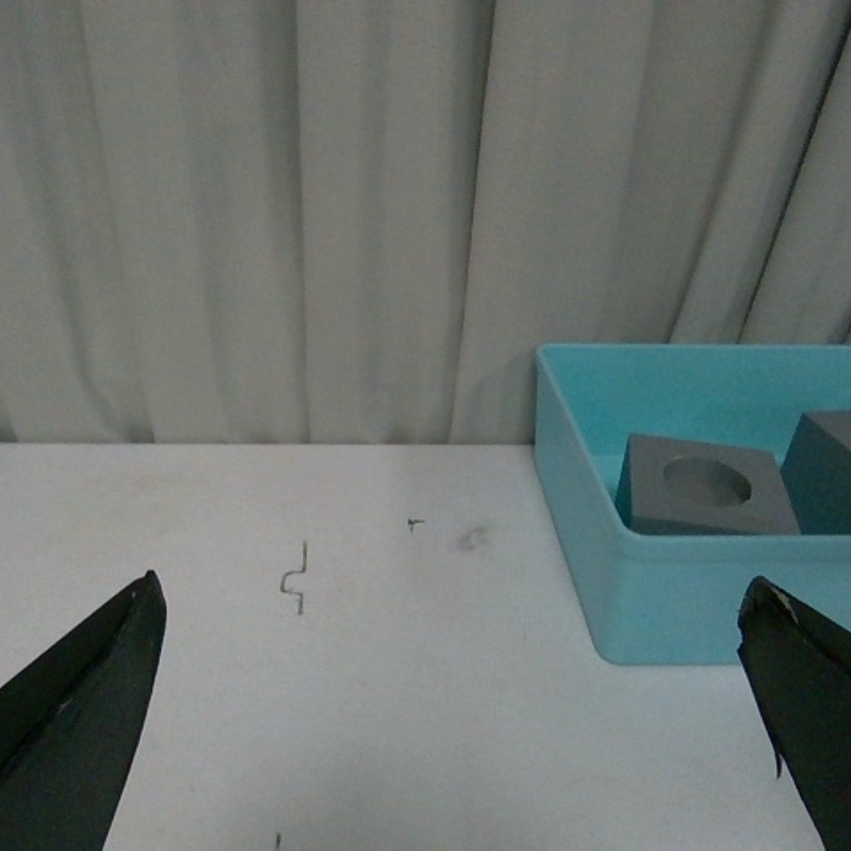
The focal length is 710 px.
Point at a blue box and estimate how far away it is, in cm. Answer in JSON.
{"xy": [660, 594], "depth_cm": 37.5}
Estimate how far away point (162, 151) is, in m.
0.46
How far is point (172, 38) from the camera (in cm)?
42.5
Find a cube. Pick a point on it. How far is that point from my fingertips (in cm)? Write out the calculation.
Where the fingertips would meet: pixel (435, 585), depth ~ 10.2 cm
Cube: pixel (679, 486), depth ~ 43.7 cm
Ahead = object depth - fingertip depth = 43.7 - 10.2 = 33.5 cm
Right of the fingertips ~ 18.1 cm
Down from the fingertips ~ 1.0 cm
Distance = sqrt(ahead**2 + right**2 + down**2) = sqrt(33.5**2 + 18.1**2 + 1.0**2) = 38.1 cm
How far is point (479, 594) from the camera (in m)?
0.46
